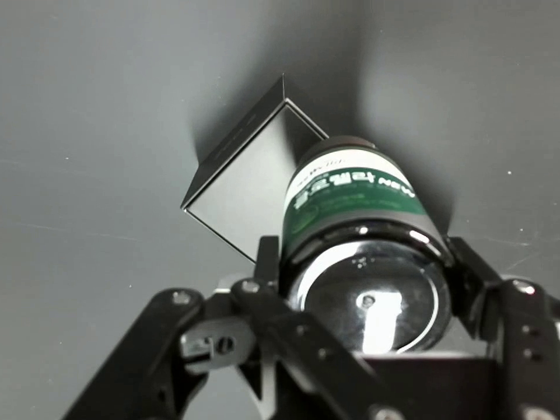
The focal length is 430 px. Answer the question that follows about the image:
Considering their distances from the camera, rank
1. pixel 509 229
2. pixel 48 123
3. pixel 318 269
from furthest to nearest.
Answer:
pixel 509 229 > pixel 48 123 > pixel 318 269

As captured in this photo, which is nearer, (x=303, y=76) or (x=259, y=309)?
(x=259, y=309)

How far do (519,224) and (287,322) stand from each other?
1.168 feet

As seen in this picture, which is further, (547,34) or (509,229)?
(509,229)

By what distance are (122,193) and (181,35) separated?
14.1cm

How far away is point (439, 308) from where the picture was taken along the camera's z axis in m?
0.144

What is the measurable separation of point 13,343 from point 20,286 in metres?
0.081

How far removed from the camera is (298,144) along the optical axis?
0.267m

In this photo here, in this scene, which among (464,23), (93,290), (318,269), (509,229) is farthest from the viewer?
(93,290)

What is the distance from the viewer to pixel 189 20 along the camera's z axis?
0.990 ft

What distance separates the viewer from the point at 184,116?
335 millimetres

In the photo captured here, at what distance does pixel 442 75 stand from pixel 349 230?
235 millimetres

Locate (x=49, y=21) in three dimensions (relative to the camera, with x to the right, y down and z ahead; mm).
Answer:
(-161, -132, 302)

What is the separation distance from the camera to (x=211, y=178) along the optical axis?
28.1cm

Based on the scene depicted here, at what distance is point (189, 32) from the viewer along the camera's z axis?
0.306 metres

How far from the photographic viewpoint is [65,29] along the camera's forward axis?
0.304 meters

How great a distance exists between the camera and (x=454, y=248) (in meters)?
0.151

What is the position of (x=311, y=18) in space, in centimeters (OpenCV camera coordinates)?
(2.2, -13.4, 30.1)

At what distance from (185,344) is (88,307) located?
0.370 meters

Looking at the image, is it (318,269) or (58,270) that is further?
(58,270)

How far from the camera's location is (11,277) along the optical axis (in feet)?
1.341

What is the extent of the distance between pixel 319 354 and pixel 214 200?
0.210m

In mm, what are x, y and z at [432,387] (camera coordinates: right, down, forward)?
(31, 36, 87)
